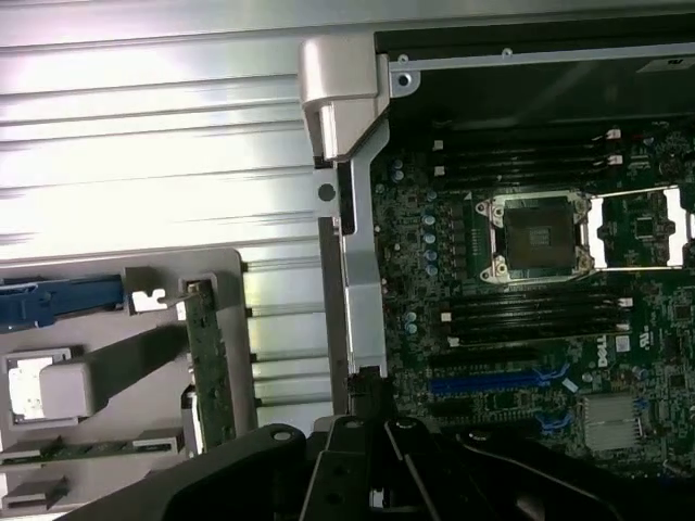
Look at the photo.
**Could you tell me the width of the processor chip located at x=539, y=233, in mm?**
56mm

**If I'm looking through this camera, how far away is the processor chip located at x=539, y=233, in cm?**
35.2cm

